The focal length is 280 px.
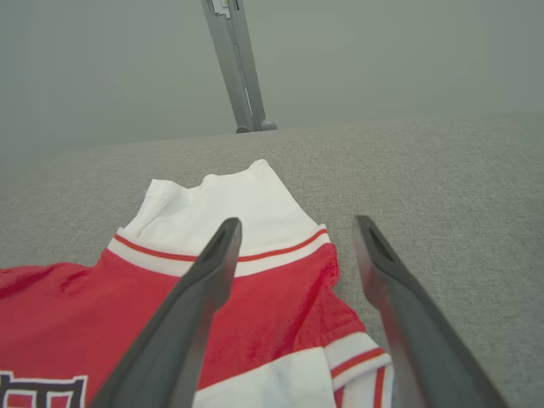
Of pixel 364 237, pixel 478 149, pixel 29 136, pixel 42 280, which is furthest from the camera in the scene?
pixel 29 136

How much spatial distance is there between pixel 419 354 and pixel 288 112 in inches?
25.53

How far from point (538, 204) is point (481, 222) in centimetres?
5.1

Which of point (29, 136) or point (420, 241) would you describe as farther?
point (29, 136)

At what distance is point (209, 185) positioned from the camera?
0.26 metres

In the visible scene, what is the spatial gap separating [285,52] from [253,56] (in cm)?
6.9

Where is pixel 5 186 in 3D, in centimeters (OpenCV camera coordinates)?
(-33.7, -2.2, 35.7)

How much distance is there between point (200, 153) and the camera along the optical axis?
333mm

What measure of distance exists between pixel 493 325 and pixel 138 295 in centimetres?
20.8

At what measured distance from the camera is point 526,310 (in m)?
0.14

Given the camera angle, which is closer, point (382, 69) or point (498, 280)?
point (498, 280)

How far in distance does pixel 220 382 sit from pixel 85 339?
92mm

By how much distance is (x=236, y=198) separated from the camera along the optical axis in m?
0.24

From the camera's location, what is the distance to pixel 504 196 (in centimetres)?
20.4

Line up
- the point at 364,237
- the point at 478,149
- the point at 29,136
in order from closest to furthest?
the point at 364,237 → the point at 478,149 → the point at 29,136

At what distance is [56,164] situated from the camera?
0.39 metres

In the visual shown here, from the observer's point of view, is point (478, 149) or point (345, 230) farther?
point (478, 149)

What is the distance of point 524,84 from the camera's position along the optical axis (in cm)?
53.4

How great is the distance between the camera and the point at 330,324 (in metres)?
0.14

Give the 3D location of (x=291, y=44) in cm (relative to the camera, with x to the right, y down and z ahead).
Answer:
(3.9, -32.3, 55.9)

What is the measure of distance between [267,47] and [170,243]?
0.51 metres

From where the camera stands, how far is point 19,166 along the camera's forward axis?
40.9 cm

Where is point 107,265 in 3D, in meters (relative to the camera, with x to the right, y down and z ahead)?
(-0.117, 0.044, 0.203)
